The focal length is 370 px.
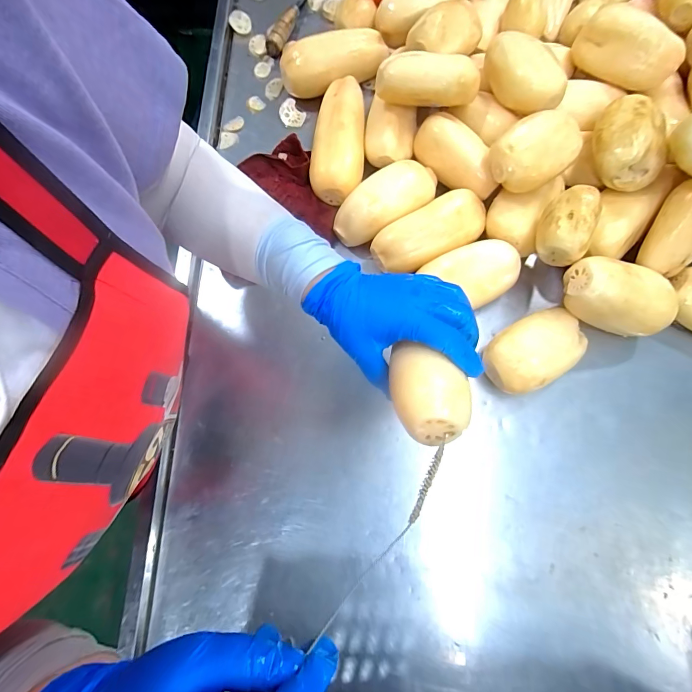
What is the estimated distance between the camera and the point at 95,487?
0.222 m

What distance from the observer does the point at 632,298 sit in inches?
16.01

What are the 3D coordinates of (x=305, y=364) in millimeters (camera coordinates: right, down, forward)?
(-55, 25, 490)

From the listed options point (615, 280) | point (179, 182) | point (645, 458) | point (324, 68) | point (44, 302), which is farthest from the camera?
point (324, 68)

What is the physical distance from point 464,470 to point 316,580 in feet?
0.720

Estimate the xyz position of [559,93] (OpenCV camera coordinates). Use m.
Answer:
(0.272, -0.320, 0.464)

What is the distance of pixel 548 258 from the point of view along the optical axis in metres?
0.441

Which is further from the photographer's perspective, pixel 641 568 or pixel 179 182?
pixel 641 568

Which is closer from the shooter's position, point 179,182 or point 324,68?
point 179,182

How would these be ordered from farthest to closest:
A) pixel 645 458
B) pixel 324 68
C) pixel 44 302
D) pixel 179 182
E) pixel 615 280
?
pixel 324 68 → pixel 645 458 → pixel 615 280 → pixel 179 182 → pixel 44 302

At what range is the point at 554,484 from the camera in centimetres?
44.4

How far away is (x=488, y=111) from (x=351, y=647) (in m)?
0.693

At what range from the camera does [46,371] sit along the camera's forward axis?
0.607 feet

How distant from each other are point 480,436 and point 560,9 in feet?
2.184

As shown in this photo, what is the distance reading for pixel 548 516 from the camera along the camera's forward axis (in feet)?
1.430

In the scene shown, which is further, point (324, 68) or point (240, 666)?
point (324, 68)

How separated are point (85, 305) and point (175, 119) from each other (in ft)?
0.530

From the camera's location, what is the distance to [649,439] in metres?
0.448

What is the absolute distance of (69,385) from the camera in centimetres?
19.3

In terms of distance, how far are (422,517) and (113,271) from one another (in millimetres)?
412

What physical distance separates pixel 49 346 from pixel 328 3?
738mm

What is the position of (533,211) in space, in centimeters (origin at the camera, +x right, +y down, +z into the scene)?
(23.7, -17.0, 46.3)

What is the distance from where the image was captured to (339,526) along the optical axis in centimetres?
44.2
